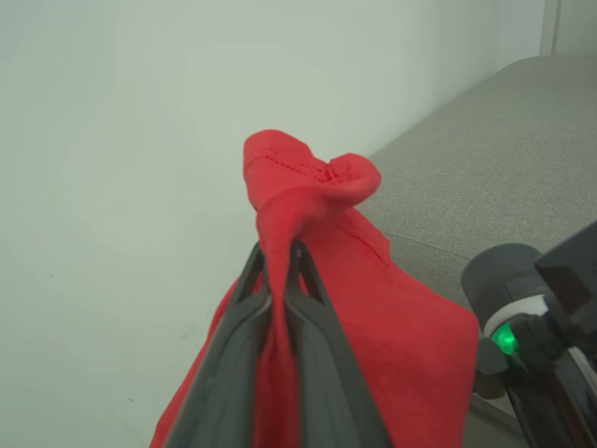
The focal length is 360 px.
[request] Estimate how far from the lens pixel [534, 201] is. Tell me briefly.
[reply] Looks like 48.8 cm.
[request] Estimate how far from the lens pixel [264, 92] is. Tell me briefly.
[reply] Looks like 58.6 cm.
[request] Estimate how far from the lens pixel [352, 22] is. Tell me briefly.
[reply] Looks like 68.4 cm.
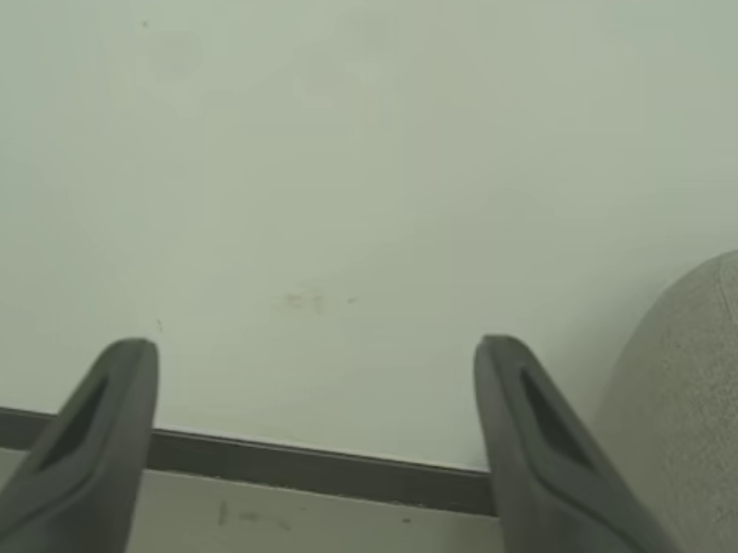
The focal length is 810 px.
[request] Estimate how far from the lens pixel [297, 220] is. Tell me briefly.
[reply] Looks like 62.1 cm.
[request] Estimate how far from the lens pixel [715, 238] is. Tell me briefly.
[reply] Looks like 56.9 cm.
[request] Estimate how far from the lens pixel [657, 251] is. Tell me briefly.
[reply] Looks like 58.2 cm.
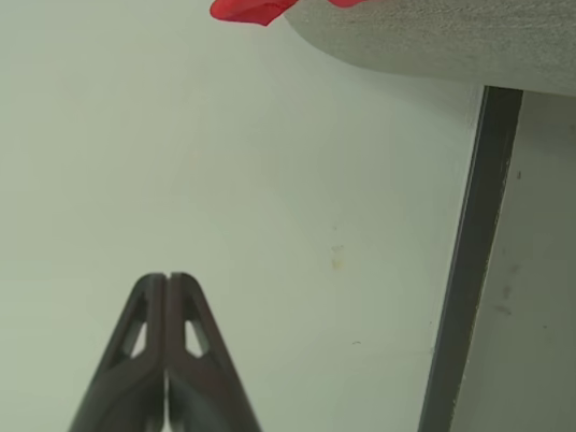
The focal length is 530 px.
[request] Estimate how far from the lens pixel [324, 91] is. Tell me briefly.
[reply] Looks like 59.3 cm.
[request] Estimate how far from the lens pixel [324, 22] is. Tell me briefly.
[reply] Looks like 39.7 cm.
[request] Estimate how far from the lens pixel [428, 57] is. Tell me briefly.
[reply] Looks like 31.8 cm.
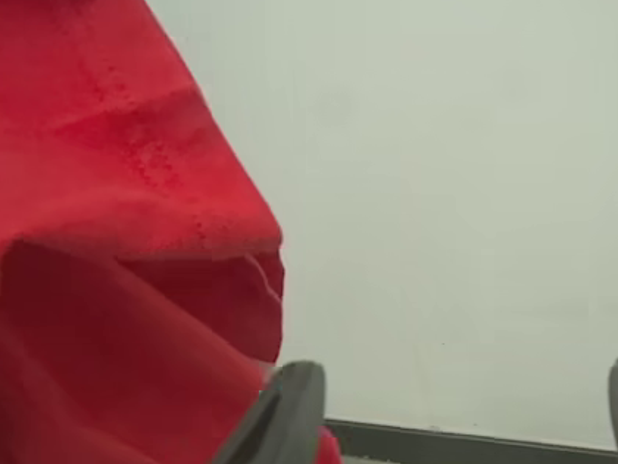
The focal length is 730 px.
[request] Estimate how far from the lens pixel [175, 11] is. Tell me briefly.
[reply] Looks like 65.3 cm.
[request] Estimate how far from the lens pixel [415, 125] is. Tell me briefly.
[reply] Looks like 58.9 cm.
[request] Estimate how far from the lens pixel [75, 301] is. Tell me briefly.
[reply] Looks like 17.2 cm.
